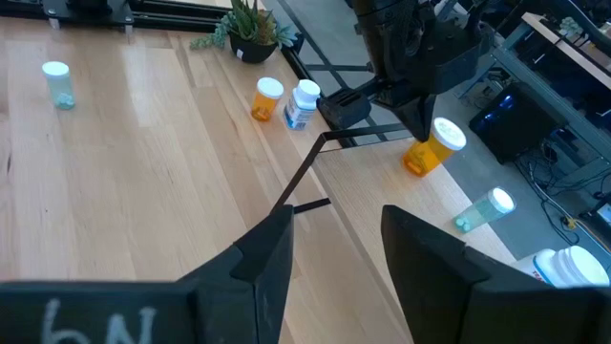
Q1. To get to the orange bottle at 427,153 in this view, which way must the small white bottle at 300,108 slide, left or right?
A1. Right

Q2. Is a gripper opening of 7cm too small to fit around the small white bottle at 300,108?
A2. No

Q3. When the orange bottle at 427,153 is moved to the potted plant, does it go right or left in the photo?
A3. Left

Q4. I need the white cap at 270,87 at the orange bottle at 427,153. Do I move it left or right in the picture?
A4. Right

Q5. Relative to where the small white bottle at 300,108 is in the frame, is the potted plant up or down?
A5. Up

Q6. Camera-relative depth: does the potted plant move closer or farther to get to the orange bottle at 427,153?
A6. Closer

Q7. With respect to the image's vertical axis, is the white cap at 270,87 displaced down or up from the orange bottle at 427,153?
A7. Up

